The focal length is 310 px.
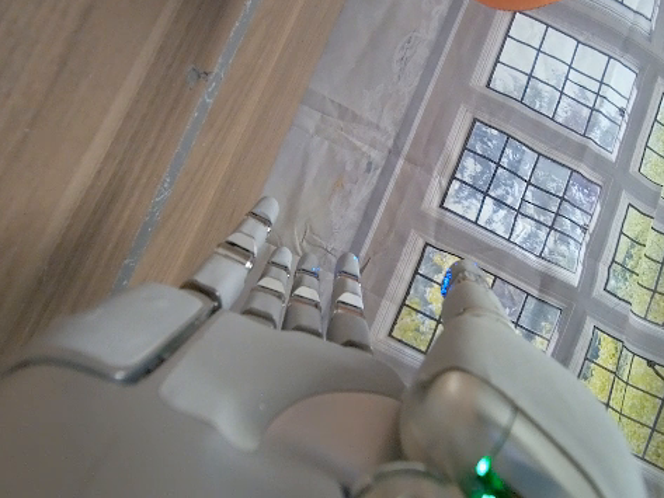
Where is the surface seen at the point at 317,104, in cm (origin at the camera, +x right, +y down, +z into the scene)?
(-2.5, -23.5, 55.7)

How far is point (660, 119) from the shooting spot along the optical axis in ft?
1.982

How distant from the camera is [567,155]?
569 mm

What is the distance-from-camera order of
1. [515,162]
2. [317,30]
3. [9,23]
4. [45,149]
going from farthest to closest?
[515,162], [317,30], [45,149], [9,23]

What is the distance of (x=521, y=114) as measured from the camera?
1.869ft

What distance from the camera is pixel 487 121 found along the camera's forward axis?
564 millimetres

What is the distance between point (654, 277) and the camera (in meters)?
0.598

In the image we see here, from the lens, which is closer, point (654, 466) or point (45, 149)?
point (45, 149)

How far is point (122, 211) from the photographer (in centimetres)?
22.4

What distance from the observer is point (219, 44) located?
10.41 inches

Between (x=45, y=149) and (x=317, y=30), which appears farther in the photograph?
(x=317, y=30)

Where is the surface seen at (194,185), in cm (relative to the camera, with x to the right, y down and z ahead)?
(-13.4, -5.6, 30.7)

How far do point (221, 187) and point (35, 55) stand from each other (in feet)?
0.752

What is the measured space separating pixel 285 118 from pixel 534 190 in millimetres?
450

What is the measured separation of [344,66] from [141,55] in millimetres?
446

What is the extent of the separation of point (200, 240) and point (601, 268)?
669 mm

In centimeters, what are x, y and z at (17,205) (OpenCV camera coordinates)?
(-15.1, -1.9, 15.3)

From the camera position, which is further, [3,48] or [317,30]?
[317,30]

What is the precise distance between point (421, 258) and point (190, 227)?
1.187 feet

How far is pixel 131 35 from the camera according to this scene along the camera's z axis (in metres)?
0.181

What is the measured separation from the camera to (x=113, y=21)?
0.167m

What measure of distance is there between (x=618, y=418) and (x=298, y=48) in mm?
801

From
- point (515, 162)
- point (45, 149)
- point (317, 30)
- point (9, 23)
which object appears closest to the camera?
point (9, 23)
